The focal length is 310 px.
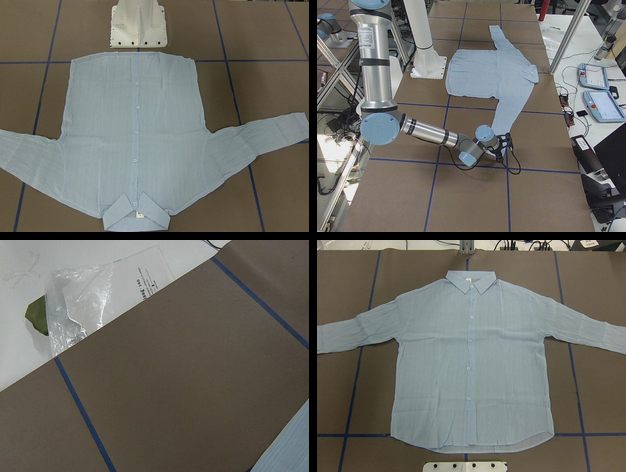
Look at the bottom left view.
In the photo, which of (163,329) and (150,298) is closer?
(163,329)

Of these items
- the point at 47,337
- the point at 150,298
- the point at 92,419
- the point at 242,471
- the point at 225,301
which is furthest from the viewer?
the point at 47,337

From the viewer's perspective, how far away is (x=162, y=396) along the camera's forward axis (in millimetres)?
565

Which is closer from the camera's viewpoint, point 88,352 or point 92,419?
point 92,419

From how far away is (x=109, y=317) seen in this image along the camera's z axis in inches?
31.55

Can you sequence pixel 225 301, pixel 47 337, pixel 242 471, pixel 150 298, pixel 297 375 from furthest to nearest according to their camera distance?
pixel 47 337
pixel 150 298
pixel 225 301
pixel 297 375
pixel 242 471

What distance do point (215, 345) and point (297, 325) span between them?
0.508 feet

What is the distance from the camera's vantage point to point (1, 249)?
1.05 meters

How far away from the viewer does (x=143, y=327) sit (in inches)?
25.47

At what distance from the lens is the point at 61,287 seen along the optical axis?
85.0cm

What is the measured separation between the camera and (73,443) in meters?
0.56

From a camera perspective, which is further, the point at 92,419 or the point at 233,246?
the point at 233,246

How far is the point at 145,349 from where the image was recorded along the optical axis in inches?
24.43

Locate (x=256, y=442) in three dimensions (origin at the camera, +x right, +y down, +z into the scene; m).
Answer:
(0.163, 0.138, 0.491)

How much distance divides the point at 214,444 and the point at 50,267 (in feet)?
2.41

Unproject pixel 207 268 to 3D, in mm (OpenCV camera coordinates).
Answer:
(116, -190, 684)

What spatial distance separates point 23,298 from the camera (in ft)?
3.01

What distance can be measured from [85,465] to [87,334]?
13.18 inches

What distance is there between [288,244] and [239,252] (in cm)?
10.2

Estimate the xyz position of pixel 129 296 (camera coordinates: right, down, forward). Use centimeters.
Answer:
(-6.5, -15.5, 82.8)

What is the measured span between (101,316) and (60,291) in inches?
5.36

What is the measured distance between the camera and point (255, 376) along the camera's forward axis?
54.3 centimetres

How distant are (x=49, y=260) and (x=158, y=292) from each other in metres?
0.46
